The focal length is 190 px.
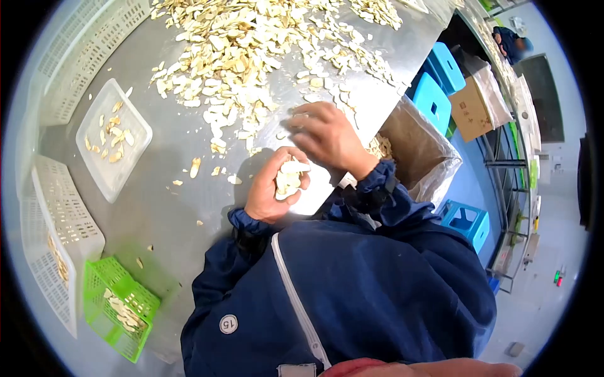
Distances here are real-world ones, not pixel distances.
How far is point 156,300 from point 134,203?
237 millimetres

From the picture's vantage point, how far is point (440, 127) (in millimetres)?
705

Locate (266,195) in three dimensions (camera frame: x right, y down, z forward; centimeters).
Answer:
(-4.7, 2.1, 30.3)

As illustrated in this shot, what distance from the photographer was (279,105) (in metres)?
0.369

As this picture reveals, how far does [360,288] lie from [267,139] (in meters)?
0.303

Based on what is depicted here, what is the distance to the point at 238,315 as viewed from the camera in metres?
0.200

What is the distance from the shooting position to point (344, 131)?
0.321 m

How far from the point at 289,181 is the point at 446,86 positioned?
3.861ft

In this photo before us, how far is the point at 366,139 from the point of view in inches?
16.15

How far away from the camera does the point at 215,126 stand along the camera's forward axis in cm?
34.7

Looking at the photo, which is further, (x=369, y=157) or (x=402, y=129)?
(x=402, y=129)

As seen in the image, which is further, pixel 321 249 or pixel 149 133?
pixel 149 133

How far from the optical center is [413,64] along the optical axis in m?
0.433

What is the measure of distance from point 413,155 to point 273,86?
0.671 m

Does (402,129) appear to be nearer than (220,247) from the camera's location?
No

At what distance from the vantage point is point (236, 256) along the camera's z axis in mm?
297

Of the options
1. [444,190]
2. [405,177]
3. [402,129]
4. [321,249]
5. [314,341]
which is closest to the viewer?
[314,341]

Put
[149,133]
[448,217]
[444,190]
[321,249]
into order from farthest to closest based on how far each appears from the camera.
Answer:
[448,217]
[444,190]
[149,133]
[321,249]

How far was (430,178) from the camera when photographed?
555 millimetres

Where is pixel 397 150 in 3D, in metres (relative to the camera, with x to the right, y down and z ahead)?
(0.475, -0.149, 0.822)

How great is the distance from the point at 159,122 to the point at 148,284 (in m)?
0.385

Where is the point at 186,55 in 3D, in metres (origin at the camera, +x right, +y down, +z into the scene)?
(-0.248, -0.284, 0.311)

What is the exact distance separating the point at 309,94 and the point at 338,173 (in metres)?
0.177
